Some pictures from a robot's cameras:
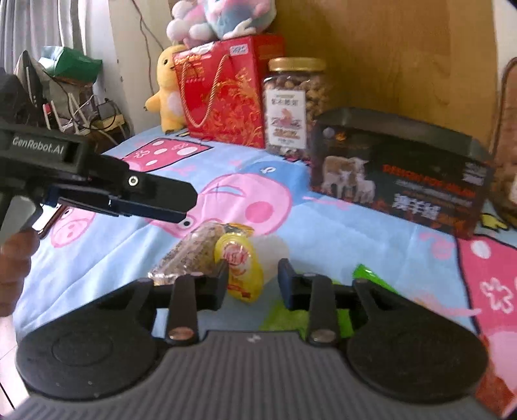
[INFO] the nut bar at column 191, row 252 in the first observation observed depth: 13.8 cm
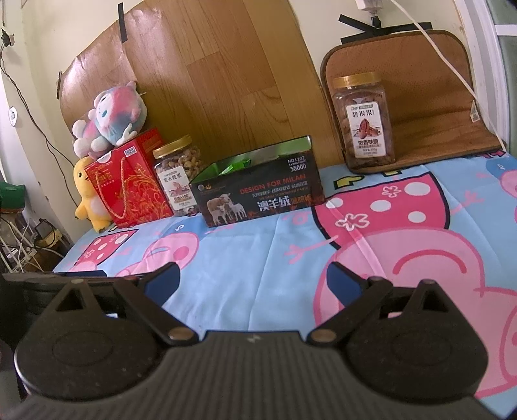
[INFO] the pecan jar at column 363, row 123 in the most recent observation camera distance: 35.8 cm
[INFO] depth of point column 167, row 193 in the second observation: 48.2 cm
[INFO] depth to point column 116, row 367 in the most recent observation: 3.9 cm
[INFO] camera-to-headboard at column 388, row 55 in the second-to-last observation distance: 28.8 cm
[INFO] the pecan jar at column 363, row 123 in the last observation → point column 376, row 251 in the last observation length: 23.9 cm
